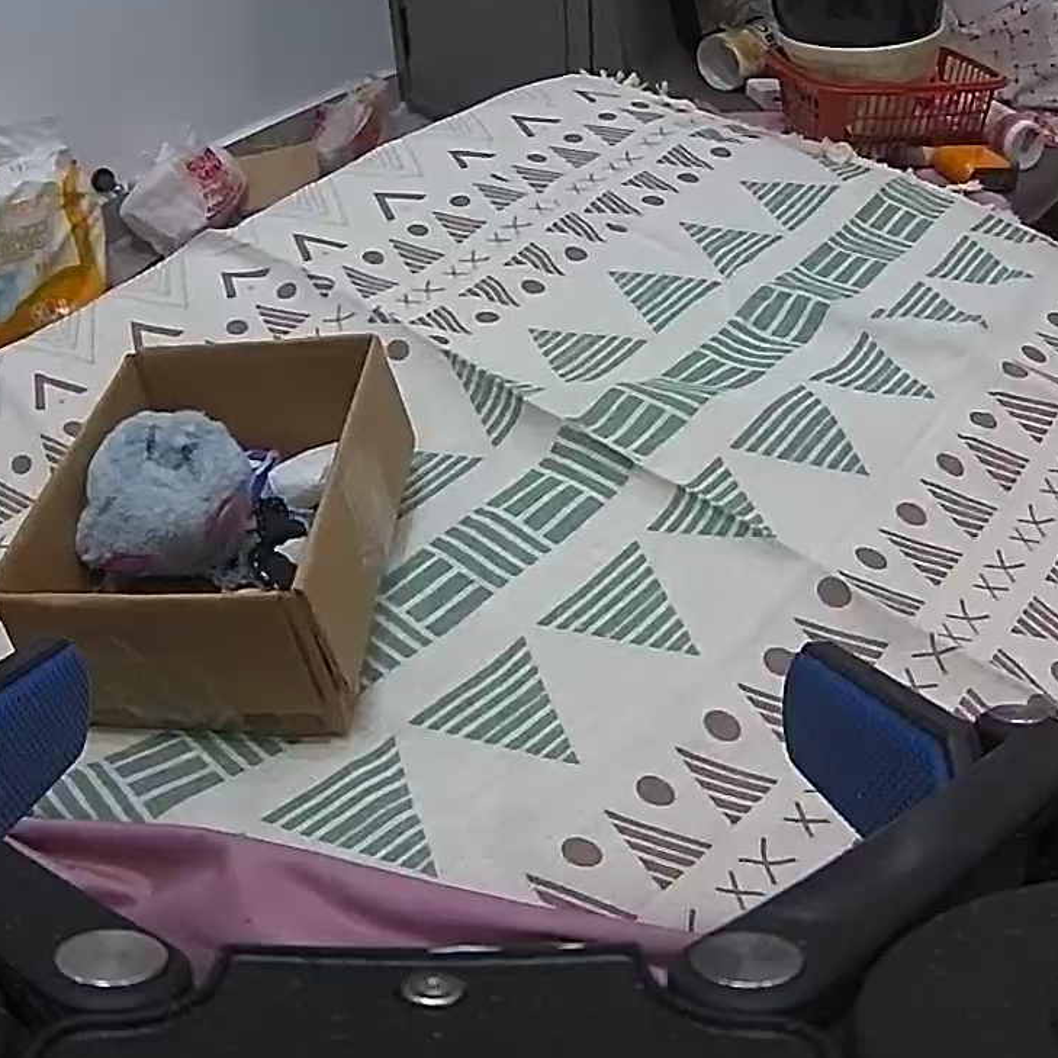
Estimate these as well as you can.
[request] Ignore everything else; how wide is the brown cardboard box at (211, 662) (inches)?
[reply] I'd estimate 7.1 inches.
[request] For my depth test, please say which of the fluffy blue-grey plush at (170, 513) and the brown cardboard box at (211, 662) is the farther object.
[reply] The fluffy blue-grey plush is more distant.
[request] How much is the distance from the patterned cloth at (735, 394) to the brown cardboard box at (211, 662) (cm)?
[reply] approx 33.7 centimetres
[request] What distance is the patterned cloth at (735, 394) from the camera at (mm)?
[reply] 611 millimetres from the camera.
